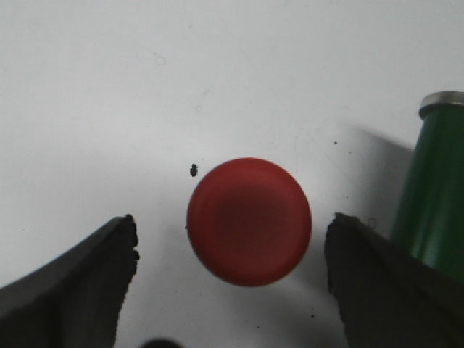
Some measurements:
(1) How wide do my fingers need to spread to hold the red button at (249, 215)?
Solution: 3.8cm
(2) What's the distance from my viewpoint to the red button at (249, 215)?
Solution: 10.6cm
